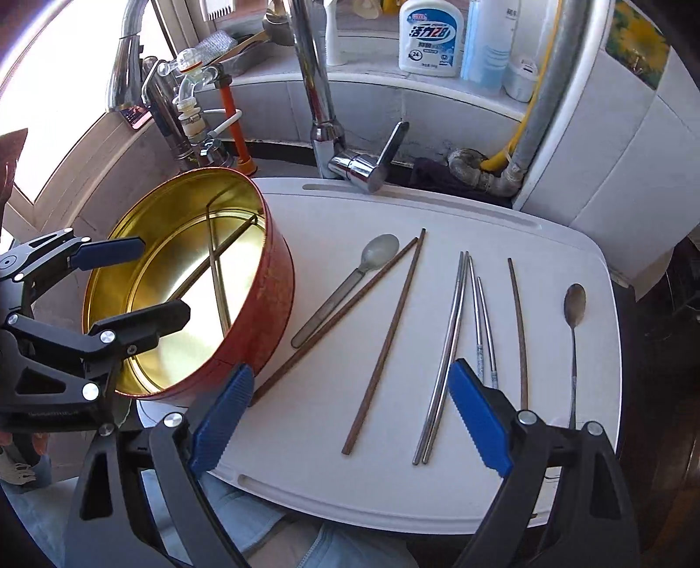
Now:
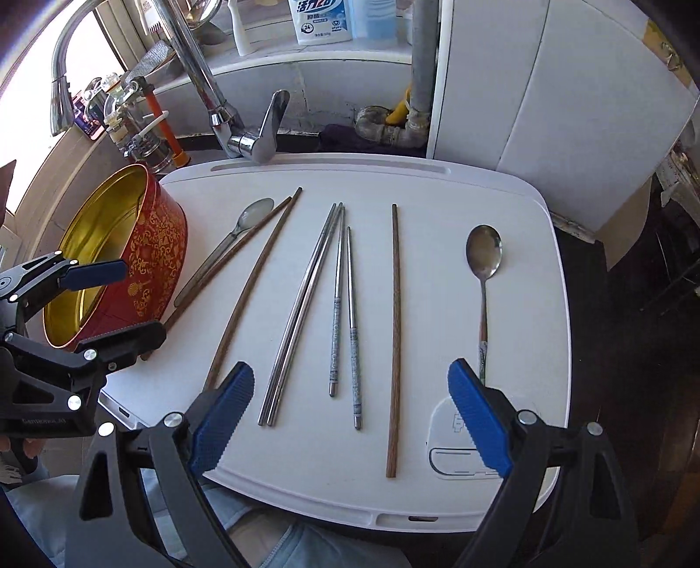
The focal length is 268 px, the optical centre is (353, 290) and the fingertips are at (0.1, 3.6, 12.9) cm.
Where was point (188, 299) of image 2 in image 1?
[311, 341]
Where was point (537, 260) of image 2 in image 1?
[603, 314]
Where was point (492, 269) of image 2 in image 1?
[579, 319]
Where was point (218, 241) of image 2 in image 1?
[341, 277]
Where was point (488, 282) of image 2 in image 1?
[576, 328]
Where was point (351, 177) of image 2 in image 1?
[461, 223]
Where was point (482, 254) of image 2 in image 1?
[574, 308]
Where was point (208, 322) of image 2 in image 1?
[344, 367]
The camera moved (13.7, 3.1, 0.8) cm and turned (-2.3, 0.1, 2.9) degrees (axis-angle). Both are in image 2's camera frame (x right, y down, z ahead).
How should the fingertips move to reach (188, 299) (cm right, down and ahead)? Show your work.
In image 1: (311, 341)
Lens distortion: too large to triangulate
Estimated depth: about 24.4 cm
Right of the camera: about -17.4 cm
Down from the camera: about 1.0 cm
Offset = (right, down, depth) - fingertips = (-17.4, 1.0, 24.4) - (0.1, 3.6, 12.9) = (-17.5, -2.6, 11.5) cm
Between the fingers? no
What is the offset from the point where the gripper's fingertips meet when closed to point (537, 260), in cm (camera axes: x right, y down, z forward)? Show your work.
In image 1: (603, 314)
Lens distortion: too large to triangulate
Estimated depth: about 22.8 cm
Right of the camera: about 19.0 cm
Down from the camera: about -3.1 cm
Offset = (right, down, depth) - fingertips = (19.0, -3.1, 22.8) - (0.1, 3.6, 12.9) = (18.9, -6.7, 9.9) cm
Between the fingers? no
